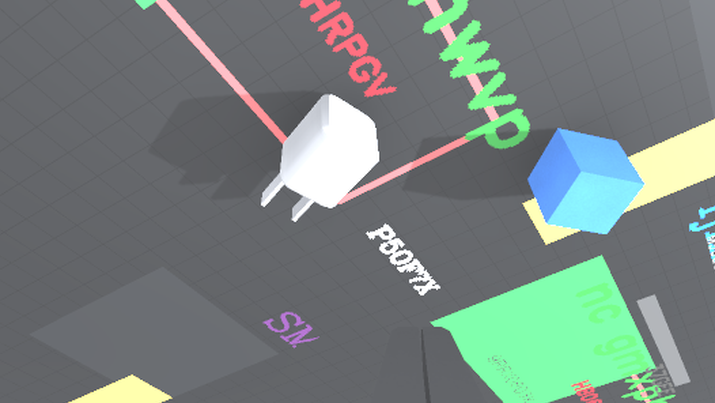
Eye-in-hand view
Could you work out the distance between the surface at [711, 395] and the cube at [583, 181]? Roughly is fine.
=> about 24 centimeters
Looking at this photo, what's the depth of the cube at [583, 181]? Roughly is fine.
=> about 18 centimeters
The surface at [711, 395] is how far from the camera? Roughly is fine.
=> about 34 centimeters
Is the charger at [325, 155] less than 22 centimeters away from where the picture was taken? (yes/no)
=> yes
